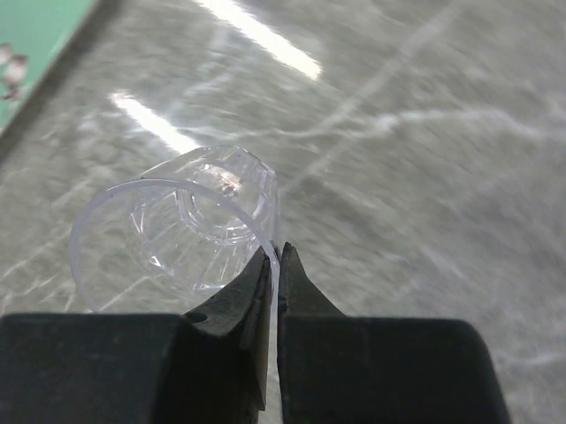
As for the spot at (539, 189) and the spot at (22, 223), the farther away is the spot at (22, 223).
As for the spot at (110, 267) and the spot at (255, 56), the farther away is the spot at (110, 267).
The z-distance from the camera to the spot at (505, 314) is 26.8 cm.
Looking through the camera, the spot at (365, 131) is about 25.8 cm away.
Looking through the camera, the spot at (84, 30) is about 28.5 cm away.
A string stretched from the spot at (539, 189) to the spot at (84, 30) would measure 37.4 cm.
